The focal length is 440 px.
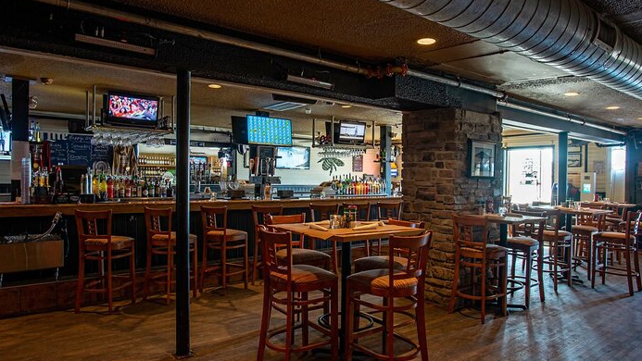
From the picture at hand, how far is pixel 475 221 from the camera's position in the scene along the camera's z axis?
4708 millimetres

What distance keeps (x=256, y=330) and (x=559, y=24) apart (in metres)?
3.53

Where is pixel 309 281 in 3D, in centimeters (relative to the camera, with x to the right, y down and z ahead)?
(-8, 75, 324)

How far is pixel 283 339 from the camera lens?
401 centimetres

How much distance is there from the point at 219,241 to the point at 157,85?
2.77m

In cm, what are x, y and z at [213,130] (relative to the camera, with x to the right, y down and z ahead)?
(-299, -140, 1233)

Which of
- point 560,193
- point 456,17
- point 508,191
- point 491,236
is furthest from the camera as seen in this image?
point 508,191

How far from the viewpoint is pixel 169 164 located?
517 inches

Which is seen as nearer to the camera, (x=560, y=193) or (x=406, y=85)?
(x=406, y=85)

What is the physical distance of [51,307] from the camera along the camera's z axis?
4.84 metres

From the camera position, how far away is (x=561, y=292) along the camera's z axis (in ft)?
19.6

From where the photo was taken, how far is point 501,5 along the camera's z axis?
2493mm

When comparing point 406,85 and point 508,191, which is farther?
point 508,191

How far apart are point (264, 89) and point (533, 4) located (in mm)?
2978

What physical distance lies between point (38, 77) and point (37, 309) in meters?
3.27

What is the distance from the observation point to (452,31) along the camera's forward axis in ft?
12.6

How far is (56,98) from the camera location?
8.04 meters

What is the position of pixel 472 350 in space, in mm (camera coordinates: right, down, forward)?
(1332, 1491, 3835)

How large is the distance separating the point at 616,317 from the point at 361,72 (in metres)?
3.91

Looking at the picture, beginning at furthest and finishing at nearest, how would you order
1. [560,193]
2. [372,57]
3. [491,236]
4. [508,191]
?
[508,191]
[560,193]
[491,236]
[372,57]

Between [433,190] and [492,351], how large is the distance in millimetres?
2230

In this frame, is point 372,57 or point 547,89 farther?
point 547,89

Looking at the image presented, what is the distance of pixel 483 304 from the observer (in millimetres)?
4639
